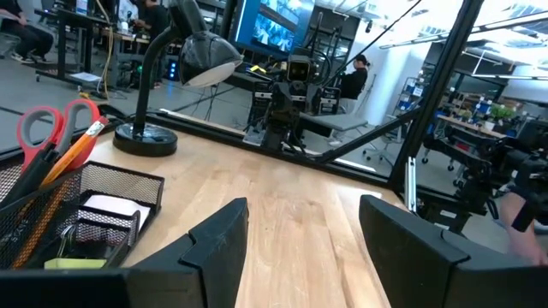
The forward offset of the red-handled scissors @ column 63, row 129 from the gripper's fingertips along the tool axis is 16.3 centimetres.
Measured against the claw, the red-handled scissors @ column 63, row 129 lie left.
